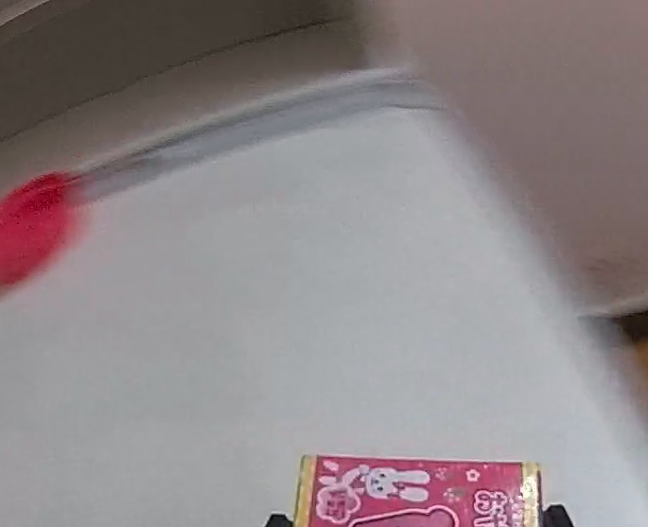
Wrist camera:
[request] Estimate depth: the point at (425, 0). In m, please.
[reply] 0.527
[request] Is the point at (201, 247) in excess of 0.2 meters from the lens?
[reply] Yep
[request] Estimate how far from the lens the point at (251, 65) is. In m, please.
[reply] 0.489
[request] Estimate depth: the point at (542, 186). In m, please.
[reply] 0.694
[request] what depth is the point at (14, 336) at
In m, please.
[reply] 0.295
[request] What's the camera depth reading for the point at (55, 508)? In m, please.
[reply] 0.206
[request] Between the point at (390, 121) and the point at (55, 508), what's the distance? In m, please.
[reply] 0.283
